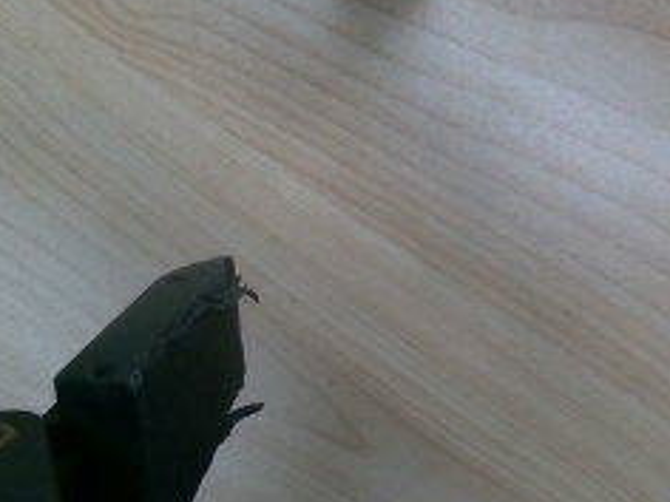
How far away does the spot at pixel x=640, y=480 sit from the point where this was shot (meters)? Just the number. 0.158
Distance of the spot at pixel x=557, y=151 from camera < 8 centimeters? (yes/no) no
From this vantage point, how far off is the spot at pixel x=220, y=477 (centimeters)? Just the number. 16.2
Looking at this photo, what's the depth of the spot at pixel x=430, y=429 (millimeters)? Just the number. 159
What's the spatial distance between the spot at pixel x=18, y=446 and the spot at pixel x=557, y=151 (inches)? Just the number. 5.1
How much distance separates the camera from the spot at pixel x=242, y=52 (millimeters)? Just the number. 149
